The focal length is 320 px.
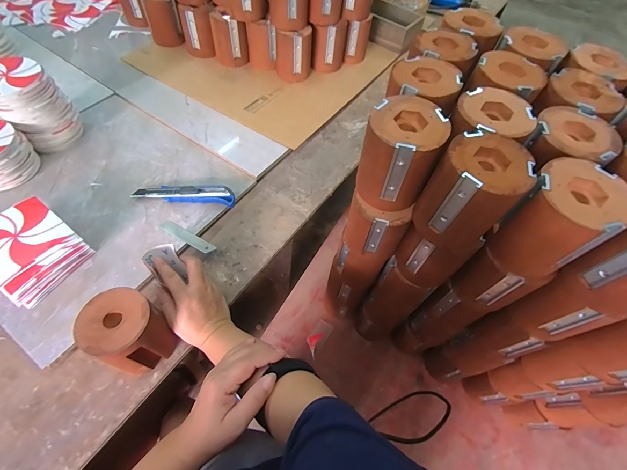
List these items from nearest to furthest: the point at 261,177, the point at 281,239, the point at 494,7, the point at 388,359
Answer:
1. the point at 281,239
2. the point at 261,177
3. the point at 388,359
4. the point at 494,7

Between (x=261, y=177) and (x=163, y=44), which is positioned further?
(x=163, y=44)

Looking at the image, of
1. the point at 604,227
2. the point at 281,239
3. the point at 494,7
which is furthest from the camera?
the point at 494,7

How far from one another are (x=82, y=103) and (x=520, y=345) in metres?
0.897

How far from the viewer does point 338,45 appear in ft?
2.452

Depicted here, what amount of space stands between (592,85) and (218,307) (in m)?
0.527

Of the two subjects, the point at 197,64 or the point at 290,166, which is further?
the point at 197,64

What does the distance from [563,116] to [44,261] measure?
0.646 meters

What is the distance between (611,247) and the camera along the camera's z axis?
0.286m

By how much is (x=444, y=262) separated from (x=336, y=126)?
1.372ft

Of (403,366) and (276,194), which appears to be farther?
(403,366)

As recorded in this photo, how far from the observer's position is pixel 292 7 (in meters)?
0.644

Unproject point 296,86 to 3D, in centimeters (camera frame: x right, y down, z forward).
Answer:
(-3.9, -34.2, 73.5)

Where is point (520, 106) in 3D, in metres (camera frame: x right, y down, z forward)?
(0.217, -0.135, 0.336)

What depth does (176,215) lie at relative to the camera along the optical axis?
0.531 meters

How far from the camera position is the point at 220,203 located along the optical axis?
538 millimetres

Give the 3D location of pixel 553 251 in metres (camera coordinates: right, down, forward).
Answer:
(0.223, 0.015, 0.298)

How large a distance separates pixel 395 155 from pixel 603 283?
0.233 metres

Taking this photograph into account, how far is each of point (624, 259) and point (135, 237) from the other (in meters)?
0.602

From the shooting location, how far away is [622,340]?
34.2cm

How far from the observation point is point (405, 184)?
0.336 meters

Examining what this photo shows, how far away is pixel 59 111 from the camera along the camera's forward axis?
56.4 cm

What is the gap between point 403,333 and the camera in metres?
0.627
